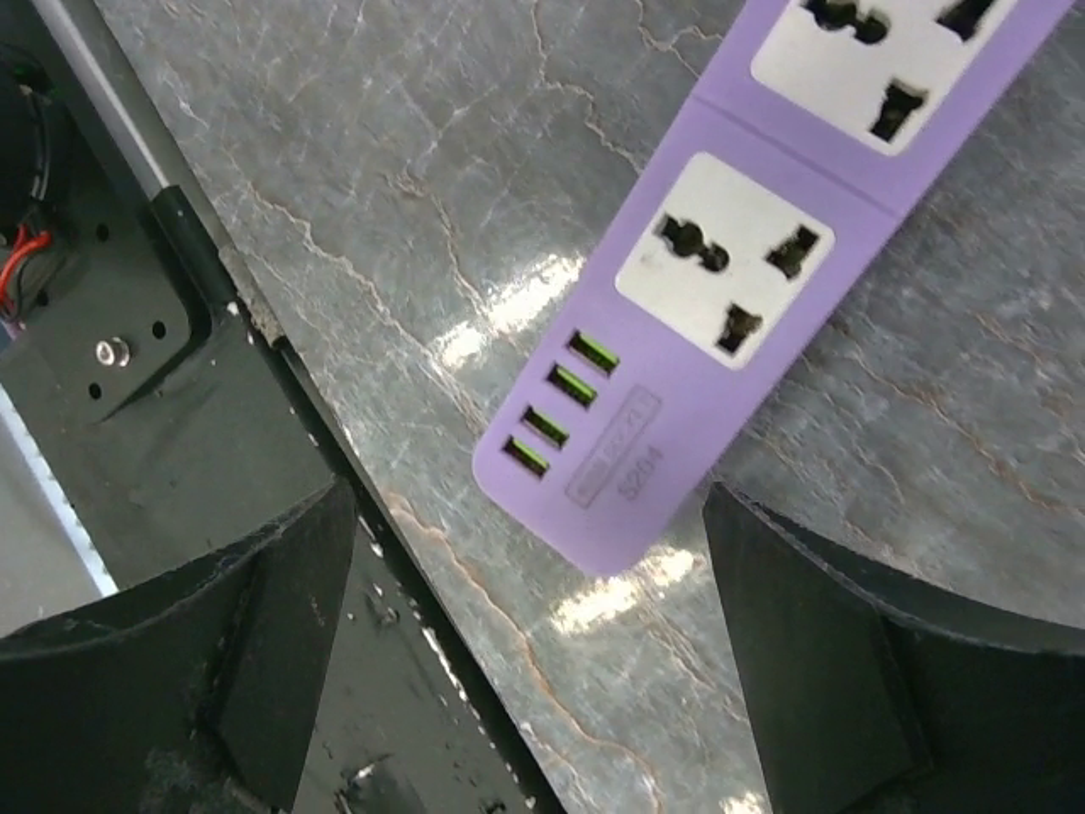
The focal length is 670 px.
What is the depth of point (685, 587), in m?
0.185
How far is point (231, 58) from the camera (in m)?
0.211
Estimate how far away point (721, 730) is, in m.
0.188
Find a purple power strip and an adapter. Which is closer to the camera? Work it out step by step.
Purple power strip: pixel (597, 487), depth ≈ 15.7 cm
Adapter: pixel (773, 187), depth ≈ 13.2 cm
Depths: 13.2 < 15.7
Closer: adapter
